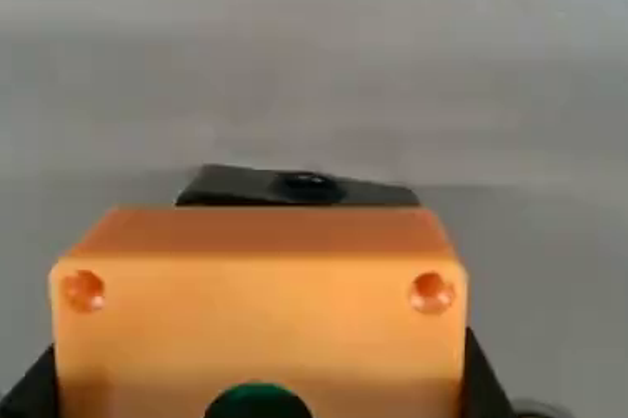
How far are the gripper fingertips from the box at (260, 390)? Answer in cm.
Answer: 3.7 cm
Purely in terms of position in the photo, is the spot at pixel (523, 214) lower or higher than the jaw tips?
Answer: higher
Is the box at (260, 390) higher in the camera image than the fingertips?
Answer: no
